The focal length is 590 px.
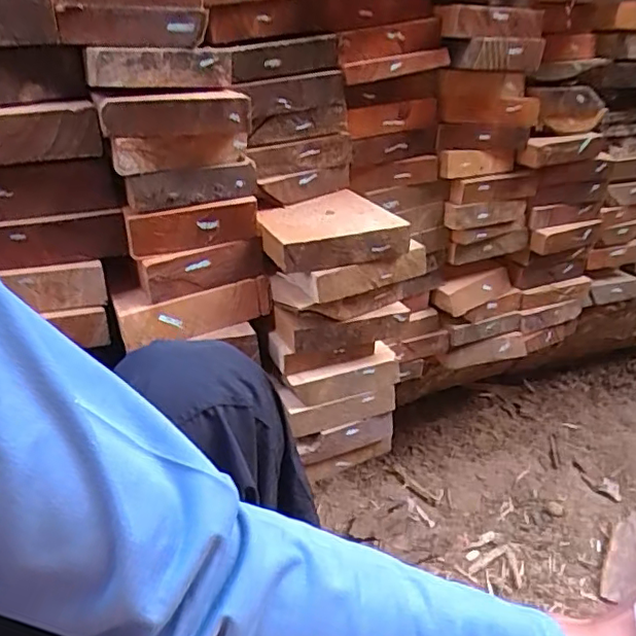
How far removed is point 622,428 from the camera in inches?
41.10

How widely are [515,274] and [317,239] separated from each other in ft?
1.361

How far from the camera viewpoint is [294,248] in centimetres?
52.9

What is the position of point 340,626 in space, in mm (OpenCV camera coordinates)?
(12, 163, 313)

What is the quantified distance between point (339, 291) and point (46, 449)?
34.3cm

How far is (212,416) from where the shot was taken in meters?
0.353

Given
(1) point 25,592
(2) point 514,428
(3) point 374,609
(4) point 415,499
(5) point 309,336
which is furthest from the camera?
(2) point 514,428

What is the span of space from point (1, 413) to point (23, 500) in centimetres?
3.7

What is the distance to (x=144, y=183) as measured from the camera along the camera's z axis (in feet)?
1.674

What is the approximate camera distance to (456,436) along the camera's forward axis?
1.008m

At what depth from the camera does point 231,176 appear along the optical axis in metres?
0.550

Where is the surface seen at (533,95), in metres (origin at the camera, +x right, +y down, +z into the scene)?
(0.265, -0.274, 0.715)

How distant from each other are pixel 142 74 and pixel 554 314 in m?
0.660

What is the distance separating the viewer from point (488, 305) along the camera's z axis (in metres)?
0.809

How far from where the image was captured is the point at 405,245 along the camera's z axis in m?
0.558

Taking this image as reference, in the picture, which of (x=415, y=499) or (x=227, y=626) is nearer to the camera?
(x=227, y=626)

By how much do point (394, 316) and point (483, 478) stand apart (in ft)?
1.525

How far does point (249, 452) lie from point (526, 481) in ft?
2.277

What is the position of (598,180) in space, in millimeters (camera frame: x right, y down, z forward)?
(382, -187, 795)

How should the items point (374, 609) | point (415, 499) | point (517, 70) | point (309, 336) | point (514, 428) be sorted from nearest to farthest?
point (374, 609), point (309, 336), point (517, 70), point (415, 499), point (514, 428)

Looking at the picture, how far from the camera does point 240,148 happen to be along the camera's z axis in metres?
0.549

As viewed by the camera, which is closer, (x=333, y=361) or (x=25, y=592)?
(x=25, y=592)
